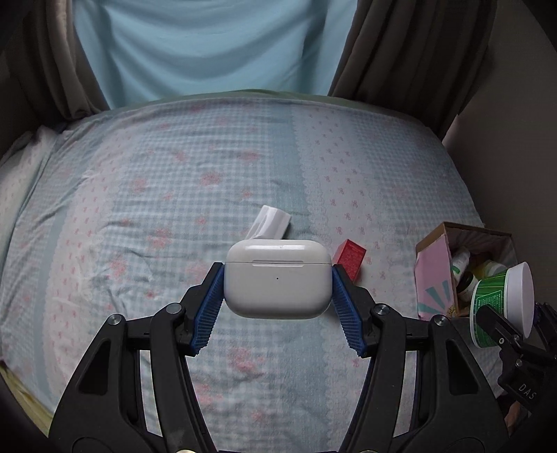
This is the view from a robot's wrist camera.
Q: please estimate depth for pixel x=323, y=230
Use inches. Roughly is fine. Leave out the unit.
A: 16
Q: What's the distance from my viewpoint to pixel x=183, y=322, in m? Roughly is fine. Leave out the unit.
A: 0.07
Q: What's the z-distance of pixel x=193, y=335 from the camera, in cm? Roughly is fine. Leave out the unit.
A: 6
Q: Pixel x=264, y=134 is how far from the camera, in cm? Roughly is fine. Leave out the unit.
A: 52
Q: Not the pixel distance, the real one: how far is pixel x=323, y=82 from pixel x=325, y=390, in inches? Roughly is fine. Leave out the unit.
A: 40
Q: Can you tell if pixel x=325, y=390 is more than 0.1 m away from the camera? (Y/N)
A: Y
